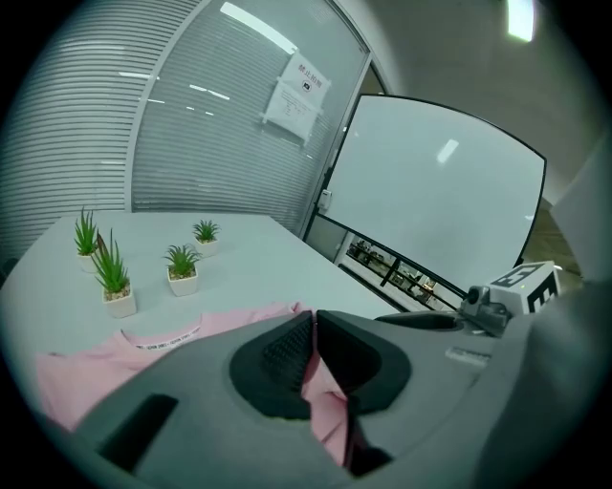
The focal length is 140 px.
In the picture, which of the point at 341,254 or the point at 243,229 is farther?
the point at 341,254

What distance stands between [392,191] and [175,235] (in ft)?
3.09

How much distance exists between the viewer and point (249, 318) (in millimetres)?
227

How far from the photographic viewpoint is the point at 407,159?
61.1 centimetres

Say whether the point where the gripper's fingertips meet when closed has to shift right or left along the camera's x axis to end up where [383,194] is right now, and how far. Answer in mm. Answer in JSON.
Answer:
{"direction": "right", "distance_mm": 389}

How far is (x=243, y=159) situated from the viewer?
629 mm

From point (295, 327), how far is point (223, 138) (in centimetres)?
77.8

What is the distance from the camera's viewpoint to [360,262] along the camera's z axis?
2213 mm

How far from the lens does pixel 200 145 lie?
461mm

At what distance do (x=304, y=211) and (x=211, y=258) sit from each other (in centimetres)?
88.4

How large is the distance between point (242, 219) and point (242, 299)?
0.47 metres

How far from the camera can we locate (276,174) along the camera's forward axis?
80.5 centimetres

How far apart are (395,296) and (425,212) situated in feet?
5.38

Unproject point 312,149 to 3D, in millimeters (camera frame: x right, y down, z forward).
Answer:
(11, -628, 879)

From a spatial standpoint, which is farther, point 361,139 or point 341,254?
point 341,254

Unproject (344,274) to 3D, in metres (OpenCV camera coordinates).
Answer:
(0.120, 0.114, 0.492)

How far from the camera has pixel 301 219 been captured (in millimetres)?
1162

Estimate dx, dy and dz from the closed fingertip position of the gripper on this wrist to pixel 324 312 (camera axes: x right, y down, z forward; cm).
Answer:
(0.3, 0.0, -0.7)

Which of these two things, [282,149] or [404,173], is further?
[282,149]

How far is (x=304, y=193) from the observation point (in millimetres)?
1043

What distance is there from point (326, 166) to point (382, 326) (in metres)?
1.13

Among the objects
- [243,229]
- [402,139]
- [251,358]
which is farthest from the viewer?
[402,139]

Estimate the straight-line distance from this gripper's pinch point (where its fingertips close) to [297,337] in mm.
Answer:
32

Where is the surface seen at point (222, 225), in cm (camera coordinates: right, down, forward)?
(-34.2, -6.3, 50.9)

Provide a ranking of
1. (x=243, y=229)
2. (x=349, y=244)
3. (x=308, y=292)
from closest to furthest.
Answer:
(x=308, y=292), (x=243, y=229), (x=349, y=244)

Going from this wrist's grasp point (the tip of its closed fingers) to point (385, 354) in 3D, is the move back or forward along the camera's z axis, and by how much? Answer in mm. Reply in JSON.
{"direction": "back", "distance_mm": 60}

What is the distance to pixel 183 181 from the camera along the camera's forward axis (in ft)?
1.59
